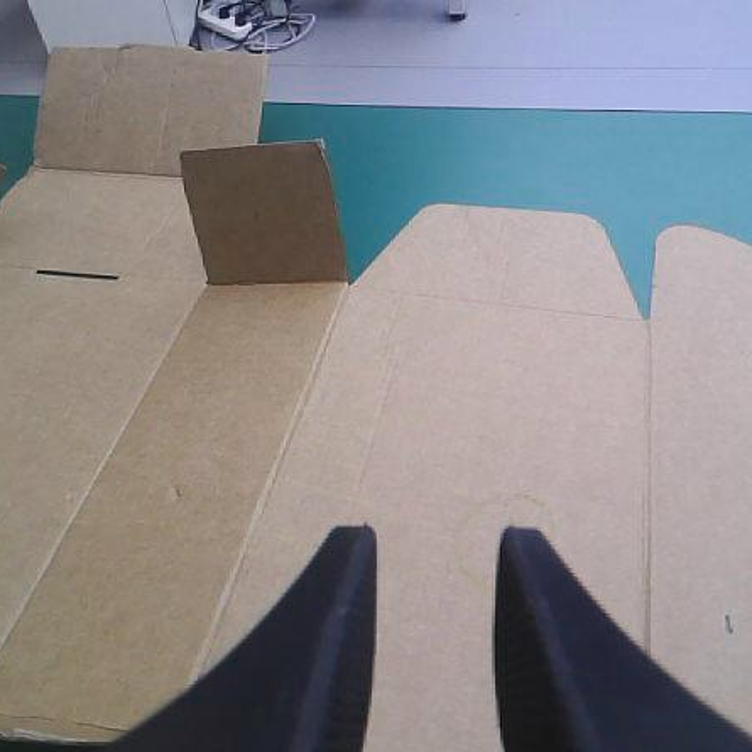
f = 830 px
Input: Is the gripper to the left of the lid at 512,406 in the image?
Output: yes
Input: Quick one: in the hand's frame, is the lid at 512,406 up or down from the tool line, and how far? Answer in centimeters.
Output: 10.8 cm down
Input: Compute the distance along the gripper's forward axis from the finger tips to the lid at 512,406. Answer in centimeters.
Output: 31.5 cm
